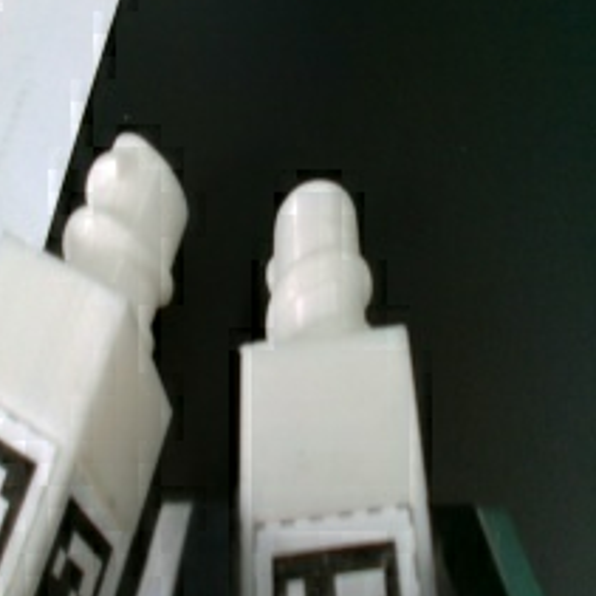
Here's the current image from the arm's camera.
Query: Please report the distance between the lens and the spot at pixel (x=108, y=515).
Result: 8 cm
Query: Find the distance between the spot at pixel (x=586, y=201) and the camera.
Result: 12 cm
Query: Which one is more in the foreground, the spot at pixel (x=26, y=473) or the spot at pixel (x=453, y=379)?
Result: the spot at pixel (x=26, y=473)
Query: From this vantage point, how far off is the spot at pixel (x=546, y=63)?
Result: 14 cm
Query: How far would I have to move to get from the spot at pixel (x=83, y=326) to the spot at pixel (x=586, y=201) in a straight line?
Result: 13 cm
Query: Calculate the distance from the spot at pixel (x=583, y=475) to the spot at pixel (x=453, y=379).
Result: 3 cm
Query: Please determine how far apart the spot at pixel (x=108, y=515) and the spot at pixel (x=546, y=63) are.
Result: 14 cm
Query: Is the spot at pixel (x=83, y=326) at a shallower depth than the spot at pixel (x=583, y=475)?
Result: yes
